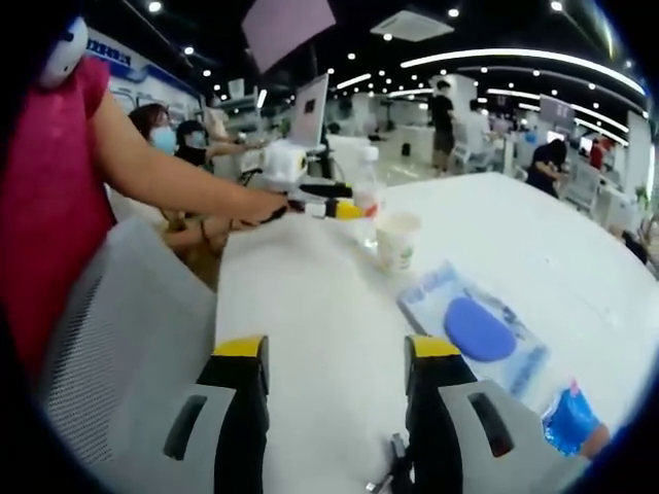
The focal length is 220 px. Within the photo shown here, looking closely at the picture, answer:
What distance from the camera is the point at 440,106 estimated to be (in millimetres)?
2602

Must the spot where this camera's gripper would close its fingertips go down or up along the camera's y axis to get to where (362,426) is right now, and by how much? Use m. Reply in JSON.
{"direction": "down", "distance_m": 0.115}

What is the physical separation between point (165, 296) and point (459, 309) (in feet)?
1.266

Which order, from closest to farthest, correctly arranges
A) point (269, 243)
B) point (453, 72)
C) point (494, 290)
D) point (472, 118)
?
1. point (494, 290)
2. point (269, 243)
3. point (472, 118)
4. point (453, 72)

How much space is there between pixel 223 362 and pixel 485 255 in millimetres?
422

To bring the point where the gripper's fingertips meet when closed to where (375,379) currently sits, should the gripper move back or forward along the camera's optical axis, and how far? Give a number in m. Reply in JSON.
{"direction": "forward", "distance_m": 0.065}

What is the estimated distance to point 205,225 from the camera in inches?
20.30

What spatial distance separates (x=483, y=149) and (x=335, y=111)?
337.3 centimetres

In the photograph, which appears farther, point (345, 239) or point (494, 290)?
point (345, 239)

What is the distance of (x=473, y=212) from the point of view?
1.603 feet

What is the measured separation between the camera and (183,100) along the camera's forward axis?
268.1cm

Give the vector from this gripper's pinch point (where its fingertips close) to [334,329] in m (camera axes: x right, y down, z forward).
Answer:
(-0.011, 0.052, 0.128)

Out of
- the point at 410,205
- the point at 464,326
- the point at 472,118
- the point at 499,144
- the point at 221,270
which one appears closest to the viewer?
the point at 464,326

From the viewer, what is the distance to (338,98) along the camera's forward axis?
419.6 centimetres

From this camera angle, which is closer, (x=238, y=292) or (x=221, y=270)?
(x=238, y=292)

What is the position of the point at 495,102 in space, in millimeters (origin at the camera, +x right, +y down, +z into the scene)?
(2395, -2085, 2057)

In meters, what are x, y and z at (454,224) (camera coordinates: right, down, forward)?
(0.273, -0.041, 0.442)

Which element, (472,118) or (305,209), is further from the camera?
(472,118)

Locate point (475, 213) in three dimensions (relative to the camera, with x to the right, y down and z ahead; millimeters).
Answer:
(368, -76, 483)

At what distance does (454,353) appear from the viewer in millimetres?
75

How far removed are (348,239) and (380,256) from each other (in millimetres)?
116

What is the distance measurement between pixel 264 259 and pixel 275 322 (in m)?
0.158

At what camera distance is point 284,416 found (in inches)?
6.35

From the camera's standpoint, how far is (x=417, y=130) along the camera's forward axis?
3935 millimetres

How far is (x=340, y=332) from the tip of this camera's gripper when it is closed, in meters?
0.135

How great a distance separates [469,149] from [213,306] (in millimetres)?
3112

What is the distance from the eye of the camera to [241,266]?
15.31 inches
